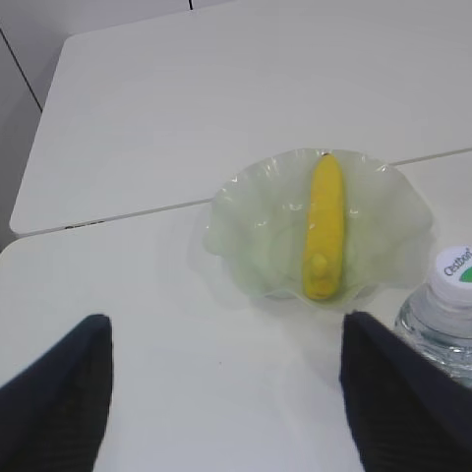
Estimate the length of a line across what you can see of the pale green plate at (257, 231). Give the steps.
True span ≈ 21.3 cm
Edge pixels: (211, 210), (429, 242)
Span in the image = √((429 - 211)² + (242 - 210)²) = 220 px
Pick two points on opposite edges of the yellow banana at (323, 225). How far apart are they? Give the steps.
True span ≈ 3.5 cm
Edge pixels: (307, 225), (343, 227)
Span in the image = √((343 - 307)² + (227 - 225)²) = 36 px
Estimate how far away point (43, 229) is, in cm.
62.0
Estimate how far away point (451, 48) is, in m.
0.744
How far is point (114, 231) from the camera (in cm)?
59.3
